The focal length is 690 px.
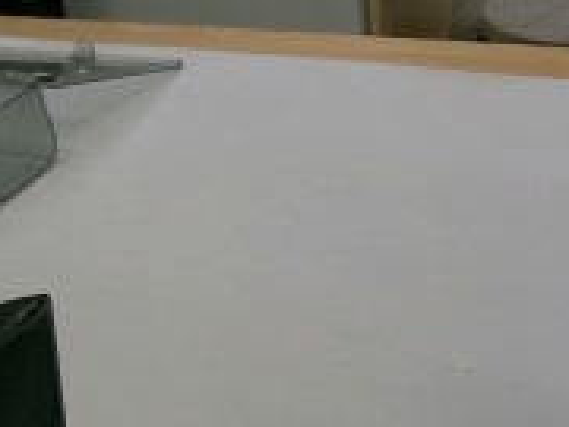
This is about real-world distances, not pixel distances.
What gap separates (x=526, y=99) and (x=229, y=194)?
175 millimetres

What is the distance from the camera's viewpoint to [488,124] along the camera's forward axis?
0.366m

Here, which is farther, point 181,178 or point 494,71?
point 494,71

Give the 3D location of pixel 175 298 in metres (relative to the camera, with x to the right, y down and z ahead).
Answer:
(-0.044, 0.035, 0.280)

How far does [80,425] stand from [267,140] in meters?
0.199

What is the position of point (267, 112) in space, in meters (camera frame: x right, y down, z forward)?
(-0.010, -0.059, 0.415)

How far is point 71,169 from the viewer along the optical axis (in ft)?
1.270

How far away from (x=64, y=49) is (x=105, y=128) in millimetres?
160

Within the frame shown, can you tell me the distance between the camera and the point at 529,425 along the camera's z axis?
0.204 metres

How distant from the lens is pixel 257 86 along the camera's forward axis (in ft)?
1.467

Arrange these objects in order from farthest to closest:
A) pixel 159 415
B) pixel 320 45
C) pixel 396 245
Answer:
1. pixel 320 45
2. pixel 396 245
3. pixel 159 415

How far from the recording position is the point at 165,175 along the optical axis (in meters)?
0.368

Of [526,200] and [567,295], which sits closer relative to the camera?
[567,295]

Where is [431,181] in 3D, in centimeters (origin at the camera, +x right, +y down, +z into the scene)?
(7.0, -1.5, 32.7)

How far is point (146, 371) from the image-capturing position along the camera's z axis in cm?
24.7

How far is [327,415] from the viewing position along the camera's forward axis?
0.718ft

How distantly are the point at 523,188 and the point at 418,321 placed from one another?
100 mm

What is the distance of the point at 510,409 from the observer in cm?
21.0

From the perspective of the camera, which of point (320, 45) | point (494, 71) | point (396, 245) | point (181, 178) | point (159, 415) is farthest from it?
point (320, 45)

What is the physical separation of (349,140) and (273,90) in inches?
3.49

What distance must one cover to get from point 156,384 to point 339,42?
1.156 feet

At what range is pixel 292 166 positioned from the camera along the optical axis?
35.6 cm

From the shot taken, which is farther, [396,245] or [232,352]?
[396,245]
